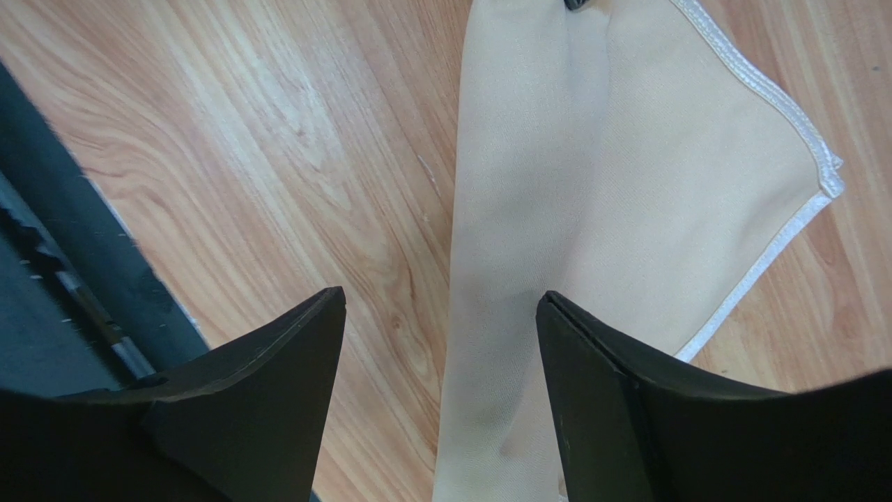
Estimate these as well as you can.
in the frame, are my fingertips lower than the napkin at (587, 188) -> Yes.
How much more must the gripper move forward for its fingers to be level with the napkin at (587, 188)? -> About 6.0 cm.
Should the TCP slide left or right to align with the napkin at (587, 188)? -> Right.
